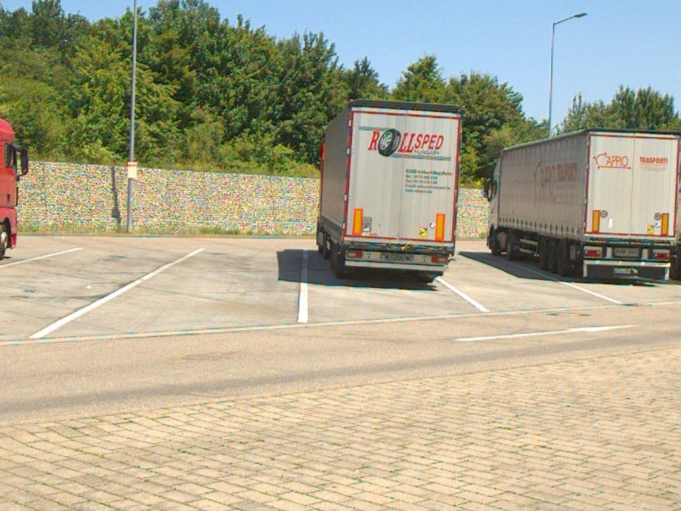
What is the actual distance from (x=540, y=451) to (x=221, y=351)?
22.8ft

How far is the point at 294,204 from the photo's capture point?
55.4 meters

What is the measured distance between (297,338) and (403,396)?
652cm

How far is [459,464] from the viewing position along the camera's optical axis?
7.22 meters

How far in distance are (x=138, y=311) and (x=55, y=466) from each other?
42.0 feet

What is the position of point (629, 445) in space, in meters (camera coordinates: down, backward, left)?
(1.21, -7.99, -1.93)

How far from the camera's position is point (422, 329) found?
17.9 meters

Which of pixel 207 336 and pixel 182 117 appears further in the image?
pixel 182 117

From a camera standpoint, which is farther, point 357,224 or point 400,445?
point 357,224

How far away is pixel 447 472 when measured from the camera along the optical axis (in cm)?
684

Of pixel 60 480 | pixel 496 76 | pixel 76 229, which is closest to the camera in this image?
pixel 60 480

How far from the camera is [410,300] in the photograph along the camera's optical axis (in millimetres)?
24031

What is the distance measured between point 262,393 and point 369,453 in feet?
8.97

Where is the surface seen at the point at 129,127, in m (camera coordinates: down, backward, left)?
(-5.31, -51.65, 9.18)

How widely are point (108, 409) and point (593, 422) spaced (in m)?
3.75

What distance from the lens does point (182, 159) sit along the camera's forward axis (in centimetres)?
5339

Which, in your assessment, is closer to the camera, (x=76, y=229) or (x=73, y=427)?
(x=73, y=427)

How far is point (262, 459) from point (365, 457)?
68cm

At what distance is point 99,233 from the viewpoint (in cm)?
4580

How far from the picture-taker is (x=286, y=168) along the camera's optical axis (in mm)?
57898

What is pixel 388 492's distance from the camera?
21.1 feet

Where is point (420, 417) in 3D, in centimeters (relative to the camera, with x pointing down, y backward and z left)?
(113, -873, -58)

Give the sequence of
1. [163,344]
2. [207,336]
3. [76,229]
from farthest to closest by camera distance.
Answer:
[76,229] → [207,336] → [163,344]
